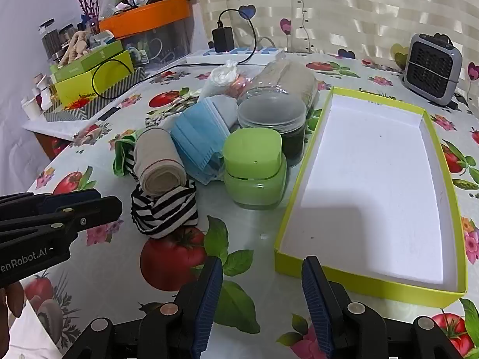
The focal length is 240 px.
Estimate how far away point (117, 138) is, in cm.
34.5
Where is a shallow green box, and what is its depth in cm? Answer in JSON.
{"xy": [362, 284], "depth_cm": 15.0}
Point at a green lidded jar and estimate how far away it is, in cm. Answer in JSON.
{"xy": [256, 170], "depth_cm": 18.6}
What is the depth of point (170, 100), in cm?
41.1
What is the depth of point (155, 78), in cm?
52.3
